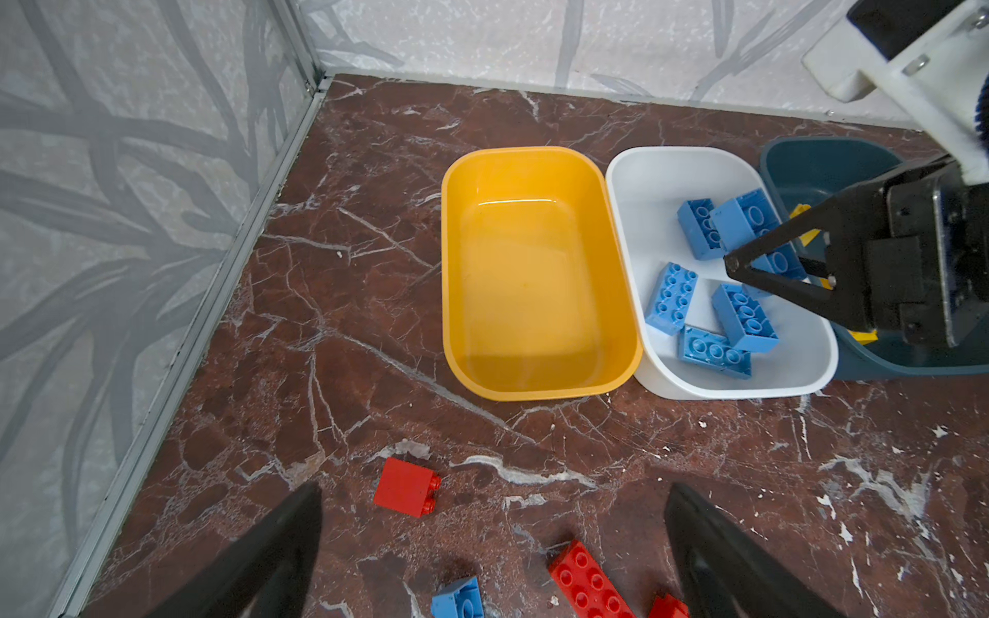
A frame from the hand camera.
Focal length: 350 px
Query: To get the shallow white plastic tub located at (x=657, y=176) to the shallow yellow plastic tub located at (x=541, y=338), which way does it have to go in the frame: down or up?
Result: down
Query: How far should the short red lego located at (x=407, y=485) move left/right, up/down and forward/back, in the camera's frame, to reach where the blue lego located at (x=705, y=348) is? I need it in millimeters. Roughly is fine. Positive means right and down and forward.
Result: [269, -92, 63]
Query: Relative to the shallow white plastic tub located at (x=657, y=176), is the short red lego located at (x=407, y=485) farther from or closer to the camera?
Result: closer
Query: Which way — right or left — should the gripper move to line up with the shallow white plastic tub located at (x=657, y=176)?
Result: right
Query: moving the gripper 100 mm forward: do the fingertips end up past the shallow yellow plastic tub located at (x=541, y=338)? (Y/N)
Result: N.
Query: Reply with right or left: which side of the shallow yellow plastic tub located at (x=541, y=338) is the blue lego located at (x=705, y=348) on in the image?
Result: right
